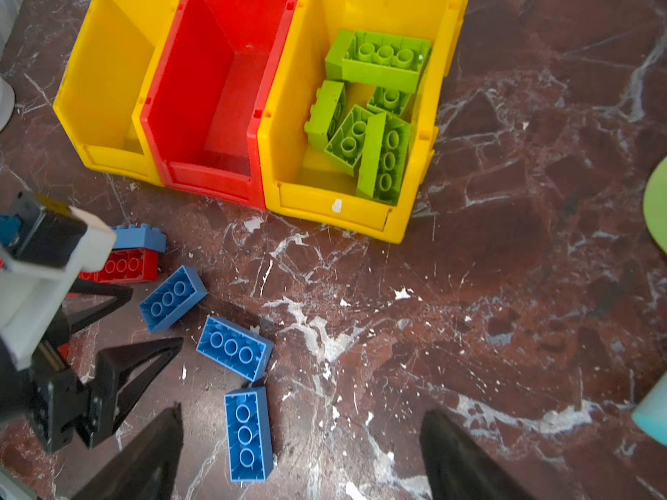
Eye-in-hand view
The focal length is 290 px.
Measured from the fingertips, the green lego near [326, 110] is 23.6cm away.
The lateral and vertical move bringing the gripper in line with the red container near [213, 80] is 8.8cm left and 10.7cm up.
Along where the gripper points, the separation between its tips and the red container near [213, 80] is 30.4cm.
